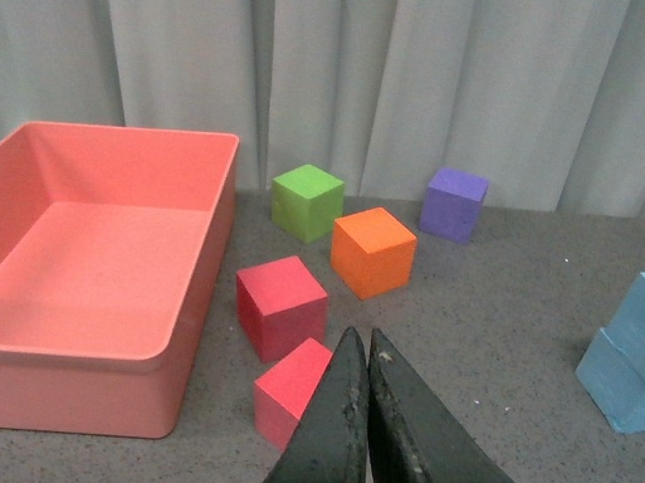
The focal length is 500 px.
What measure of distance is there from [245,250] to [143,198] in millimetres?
153

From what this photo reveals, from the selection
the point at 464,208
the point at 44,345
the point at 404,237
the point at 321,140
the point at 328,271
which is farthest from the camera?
the point at 321,140

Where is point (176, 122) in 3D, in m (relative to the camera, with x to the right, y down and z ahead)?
(-0.183, -0.148, 0.626)

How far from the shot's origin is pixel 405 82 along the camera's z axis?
1.897ft

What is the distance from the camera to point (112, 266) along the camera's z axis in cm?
51.7

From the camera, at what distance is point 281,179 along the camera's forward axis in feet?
1.91

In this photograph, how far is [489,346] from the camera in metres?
0.46

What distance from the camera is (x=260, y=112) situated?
0.63 meters

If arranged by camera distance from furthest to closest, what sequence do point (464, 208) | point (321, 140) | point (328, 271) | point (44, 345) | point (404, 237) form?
point (321, 140)
point (464, 208)
point (328, 271)
point (404, 237)
point (44, 345)

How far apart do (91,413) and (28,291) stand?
0.21m

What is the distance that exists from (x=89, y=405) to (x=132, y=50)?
1.374ft

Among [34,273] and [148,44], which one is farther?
[148,44]

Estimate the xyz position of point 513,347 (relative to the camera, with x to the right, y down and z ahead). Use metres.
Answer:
(0.177, 0.098, 0.465)

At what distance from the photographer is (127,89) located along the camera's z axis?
1.981ft

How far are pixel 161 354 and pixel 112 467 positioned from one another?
10.9 cm

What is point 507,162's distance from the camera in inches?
25.30

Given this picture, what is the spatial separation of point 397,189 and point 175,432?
42.3 centimetres

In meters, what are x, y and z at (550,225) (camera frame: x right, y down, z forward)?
(0.295, -0.020, 0.656)

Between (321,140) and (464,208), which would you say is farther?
(321,140)

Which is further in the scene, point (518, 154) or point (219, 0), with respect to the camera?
point (518, 154)

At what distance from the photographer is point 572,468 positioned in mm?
367

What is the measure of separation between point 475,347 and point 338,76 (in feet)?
1.13

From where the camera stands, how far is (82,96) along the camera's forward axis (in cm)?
60.9
